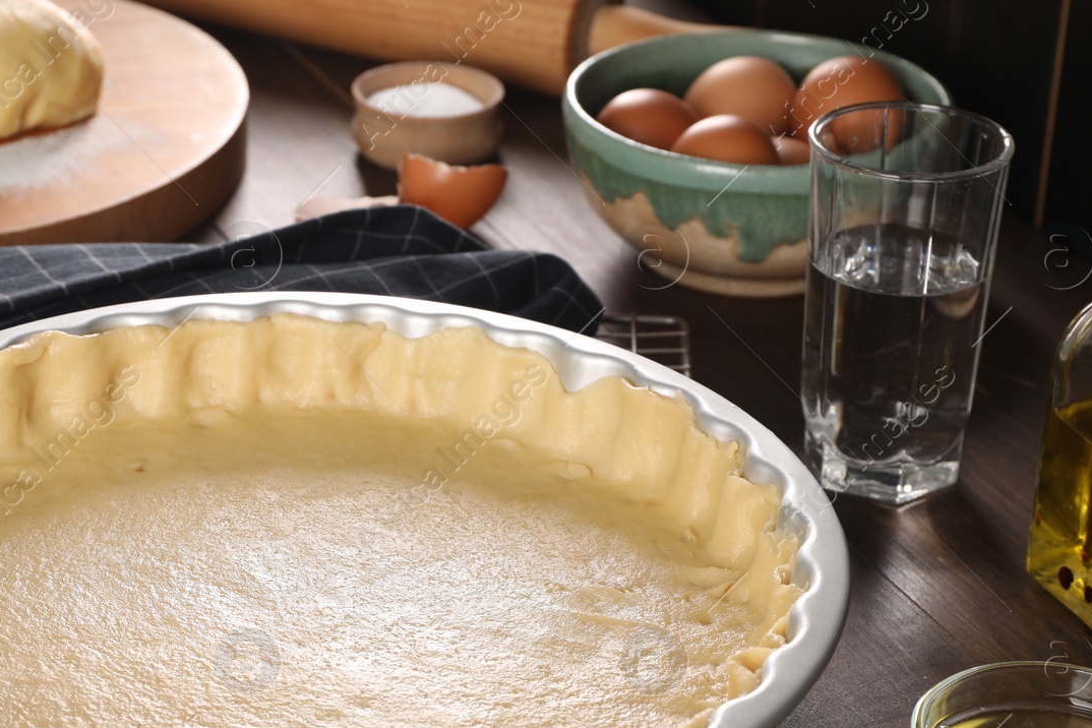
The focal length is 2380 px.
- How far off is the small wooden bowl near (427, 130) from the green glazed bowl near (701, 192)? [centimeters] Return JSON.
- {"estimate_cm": 17.5}
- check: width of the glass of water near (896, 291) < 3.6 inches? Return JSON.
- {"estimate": true}
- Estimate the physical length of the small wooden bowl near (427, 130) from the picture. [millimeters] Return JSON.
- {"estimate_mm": 61}
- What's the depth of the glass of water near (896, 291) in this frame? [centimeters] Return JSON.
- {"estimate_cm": 75.9}
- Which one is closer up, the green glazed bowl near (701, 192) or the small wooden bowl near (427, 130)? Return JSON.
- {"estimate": "green glazed bowl"}
